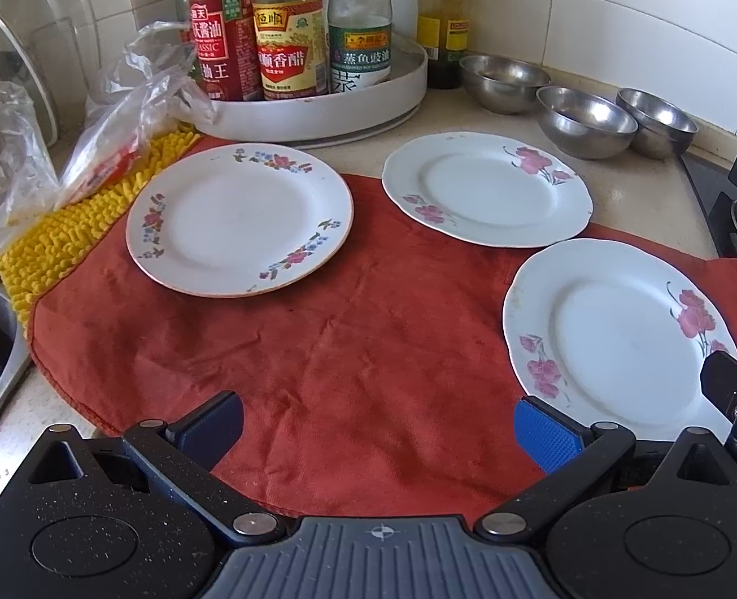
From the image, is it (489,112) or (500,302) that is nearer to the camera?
(500,302)

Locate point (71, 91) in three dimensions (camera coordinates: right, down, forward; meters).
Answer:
(-0.366, -0.252, 0.365)

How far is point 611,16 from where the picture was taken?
38.4 cm

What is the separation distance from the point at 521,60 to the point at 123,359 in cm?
58.9

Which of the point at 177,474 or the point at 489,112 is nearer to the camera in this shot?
the point at 177,474

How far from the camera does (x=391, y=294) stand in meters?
0.259

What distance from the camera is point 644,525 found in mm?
49

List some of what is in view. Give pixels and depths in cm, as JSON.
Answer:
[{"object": "yellow mat", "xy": [67, 236], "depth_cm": 29.1}, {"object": "small-flower plate", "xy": [239, 219], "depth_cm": 30.4}]

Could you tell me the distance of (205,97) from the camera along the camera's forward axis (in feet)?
1.122

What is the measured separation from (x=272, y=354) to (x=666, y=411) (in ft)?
0.768

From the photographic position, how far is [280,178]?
0.332 metres

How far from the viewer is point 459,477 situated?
18.2 centimetres

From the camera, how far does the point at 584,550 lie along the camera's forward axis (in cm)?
4.7

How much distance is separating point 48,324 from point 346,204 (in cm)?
23.4

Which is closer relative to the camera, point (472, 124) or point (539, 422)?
point (539, 422)

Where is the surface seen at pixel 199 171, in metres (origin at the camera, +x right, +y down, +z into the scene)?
(-0.145, -0.108, 0.323)

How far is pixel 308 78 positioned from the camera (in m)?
0.341

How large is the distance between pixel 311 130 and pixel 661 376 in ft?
1.155
